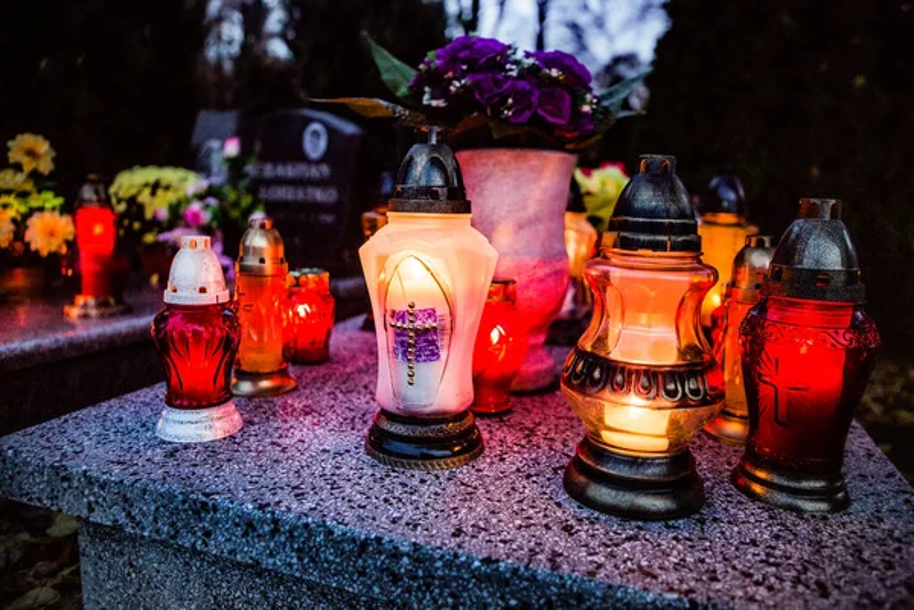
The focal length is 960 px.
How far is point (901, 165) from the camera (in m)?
1.57
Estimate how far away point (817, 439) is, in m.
0.81
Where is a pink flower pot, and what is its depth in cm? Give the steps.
Pixel: (524, 237)
Opposite edges: (512, 148), (546, 386)
Size in pixels = √((546 − 512)² + (386 − 148)²) = 240 px
True size ≈ 26.3 cm
Depth = focal length × true size ÷ size in pixels = 960 × 26.3 ÷ 240 = 105.2 cm
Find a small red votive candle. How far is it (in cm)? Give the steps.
Pixel: (497, 349)
Opposite edges: (489, 412), (506, 279)
Size in pixels = √((506 − 489)² + (412 − 279)²) = 134 px
True size ≈ 13.7 cm
Depth = focal length × true size ÷ size in pixels = 960 × 13.7 ÷ 134 = 98.1 cm
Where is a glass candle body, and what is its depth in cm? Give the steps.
Pixel: (428, 304)
Opposite edges: (424, 415), (430, 214)
Size in pixels = √((430 − 424)² + (415 − 214)²) = 201 px
True size ≈ 18.0 cm
Depth = focal length × true size ÷ size in pixels = 960 × 18.0 ÷ 201 = 86.0 cm
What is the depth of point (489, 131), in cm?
103.5
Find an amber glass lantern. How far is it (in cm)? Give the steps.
Pixel: (645, 357)
Opposite edges: (632, 516), (657, 156)
Size in pixels = √((657 − 632)² + (516 − 156)²) = 361 px
True size ≈ 30.0 cm
Depth = focal length × true size ÷ size in pixels = 960 × 30.0 ÷ 361 = 79.8 cm
